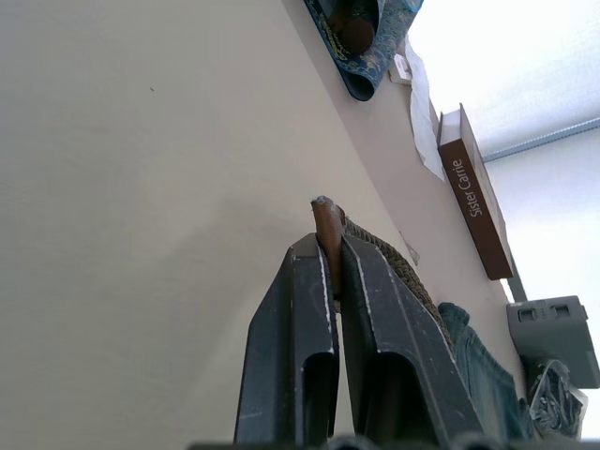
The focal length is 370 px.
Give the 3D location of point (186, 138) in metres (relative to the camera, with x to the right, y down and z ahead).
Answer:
(-0.041, -0.032, 0.138)

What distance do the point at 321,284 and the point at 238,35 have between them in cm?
16.4

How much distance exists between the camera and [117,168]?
0.365 ft

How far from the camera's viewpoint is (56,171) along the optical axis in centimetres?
9.7

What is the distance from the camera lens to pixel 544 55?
0.716 m

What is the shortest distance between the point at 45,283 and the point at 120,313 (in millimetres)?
20

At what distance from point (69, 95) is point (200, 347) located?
0.276ft

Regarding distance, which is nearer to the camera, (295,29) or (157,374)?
(157,374)

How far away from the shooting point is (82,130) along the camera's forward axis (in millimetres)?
106

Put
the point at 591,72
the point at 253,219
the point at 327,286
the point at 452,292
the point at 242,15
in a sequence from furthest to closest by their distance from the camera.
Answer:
the point at 591,72
the point at 452,292
the point at 242,15
the point at 253,219
the point at 327,286

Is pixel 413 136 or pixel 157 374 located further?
pixel 413 136

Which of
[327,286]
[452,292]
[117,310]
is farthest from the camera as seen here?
[452,292]

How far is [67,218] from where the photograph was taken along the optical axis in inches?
3.75

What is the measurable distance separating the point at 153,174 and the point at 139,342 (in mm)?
53

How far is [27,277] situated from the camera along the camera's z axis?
85mm

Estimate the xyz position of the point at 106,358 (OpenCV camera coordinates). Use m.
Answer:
(-0.048, 0.034, 0.093)

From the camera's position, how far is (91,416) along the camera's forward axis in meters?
0.086

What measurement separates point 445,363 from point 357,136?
245 millimetres

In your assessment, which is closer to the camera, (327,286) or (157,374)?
(327,286)

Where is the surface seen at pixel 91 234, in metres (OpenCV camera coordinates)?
(-0.055, 0.003, 0.099)

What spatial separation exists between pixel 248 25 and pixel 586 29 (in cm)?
78.4

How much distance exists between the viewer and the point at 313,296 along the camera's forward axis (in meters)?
0.068

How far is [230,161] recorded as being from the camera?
0.506 feet
